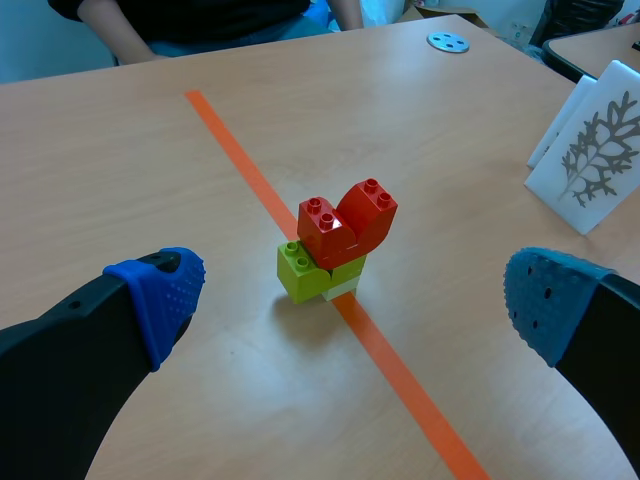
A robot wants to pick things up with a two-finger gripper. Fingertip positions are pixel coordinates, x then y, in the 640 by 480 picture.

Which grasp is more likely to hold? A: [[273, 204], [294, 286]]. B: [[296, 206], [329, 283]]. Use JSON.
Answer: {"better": "B", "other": "slips"}

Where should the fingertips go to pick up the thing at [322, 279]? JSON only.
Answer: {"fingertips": [[285, 207], [393, 254]]}

